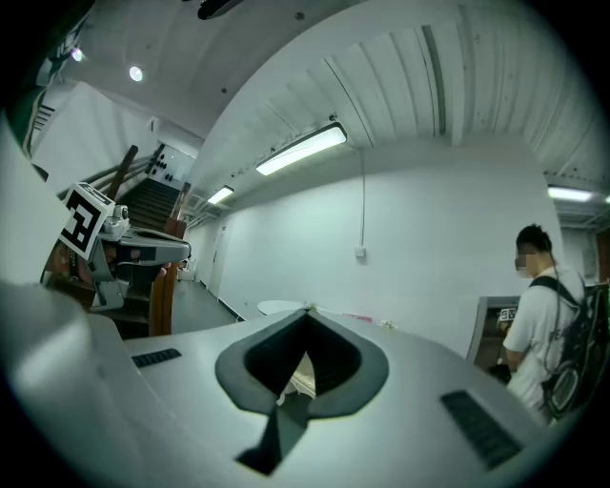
Measured from the camera, the surface at <223, 268> sits behind the surface at <248, 294> by 79 cm.
The camera's distance to the surface at <274, 122> comes out to 128 cm.
From where the picture was taken, the surface at <315, 220> is about 163 cm away.
In the real scene, the surface at <221, 183> and the surface at <274, 122> are separated by 197 cm, point to point.
From the lens, the surface at <221, 183> is about 264 cm away.
From the surface at <260, 257> to the surface at <315, 220> it is 104 cm.
The z-distance from the camera to the surface at <344, 274> is 127 cm.
Looking through the camera, the surface at <260, 257> is about 210 cm away.
